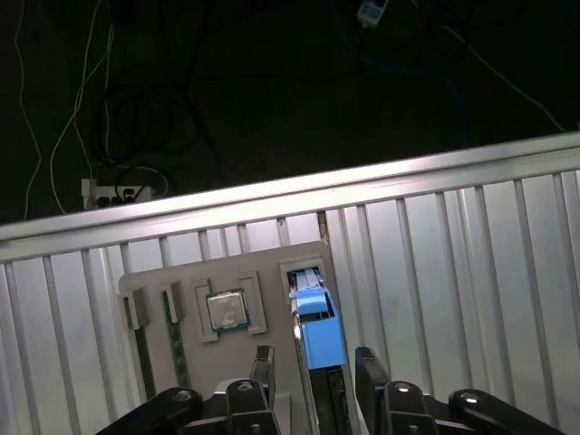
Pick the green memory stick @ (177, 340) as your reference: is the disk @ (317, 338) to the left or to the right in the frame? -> right
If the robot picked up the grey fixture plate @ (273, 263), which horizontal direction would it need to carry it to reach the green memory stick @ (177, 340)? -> left
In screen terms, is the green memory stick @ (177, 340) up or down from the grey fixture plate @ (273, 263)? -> down
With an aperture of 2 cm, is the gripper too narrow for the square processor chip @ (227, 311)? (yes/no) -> yes
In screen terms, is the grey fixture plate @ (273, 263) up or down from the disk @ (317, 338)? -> up
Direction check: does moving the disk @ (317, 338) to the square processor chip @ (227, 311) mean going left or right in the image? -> left
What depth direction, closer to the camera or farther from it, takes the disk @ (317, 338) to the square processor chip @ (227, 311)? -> farther
